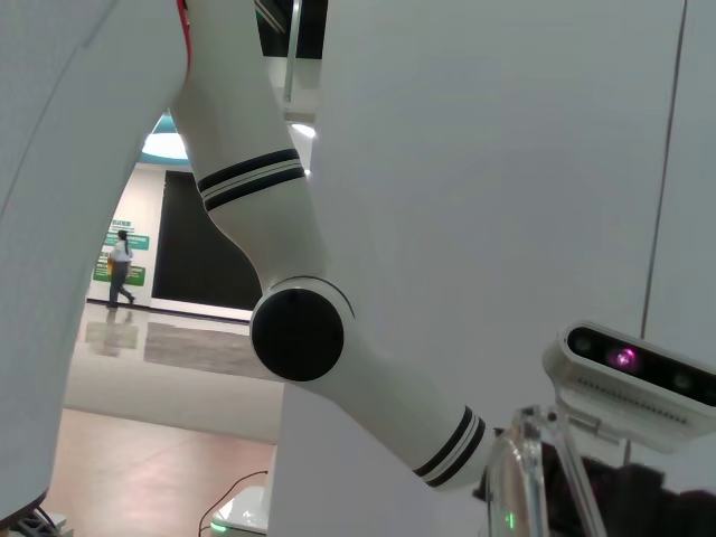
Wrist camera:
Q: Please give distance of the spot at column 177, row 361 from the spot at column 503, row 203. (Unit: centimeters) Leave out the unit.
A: 347.6
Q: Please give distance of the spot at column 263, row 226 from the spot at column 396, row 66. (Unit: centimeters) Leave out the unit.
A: 38.4
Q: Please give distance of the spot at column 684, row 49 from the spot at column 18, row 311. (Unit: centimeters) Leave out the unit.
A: 65.9
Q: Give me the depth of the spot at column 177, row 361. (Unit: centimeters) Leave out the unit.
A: 391.7
